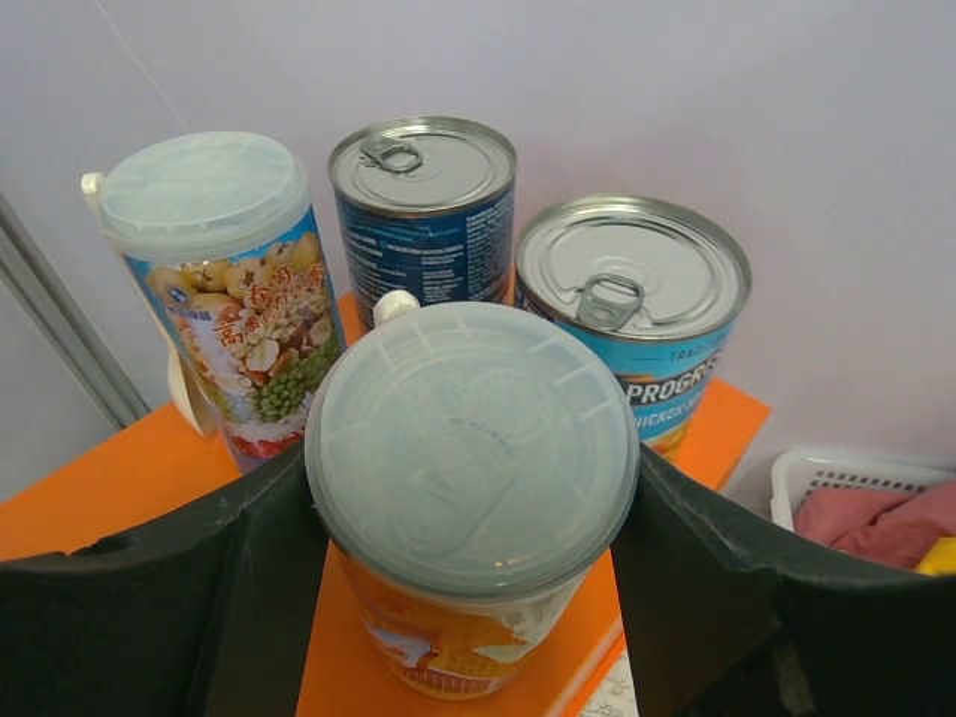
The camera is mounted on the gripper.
Question: A scan reads the image's pixels row by row starting from the bottom. Which does it reach first, the translucent white lid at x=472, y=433 or the pale-lidded can at x=206, y=217?
Answer: The translucent white lid.

Question: Relative to the pale-lidded can at x=206, y=217, does the translucent white lid belong to the foreground or the background of the shot?
Answer: The foreground.

Question: A tool is carried from the translucent white lid straight over to the colourful can at x=638, y=277. Does it head left or right in the picture?
Answer: Right.

Question: The white basket at x=798, y=474 would end up on which side, right or left, if the picture were turned through 180°?
Answer: Left.

Question: Making a collage where they overlap and the real depth order is kept, which of the translucent white lid or the pale-lidded can at x=206, y=217 goes behind?
Answer: The pale-lidded can.

Question: If the translucent white lid were slid straight toward the pale-lidded can at x=206, y=217, would it move left or right across the image?
Answer: Left.

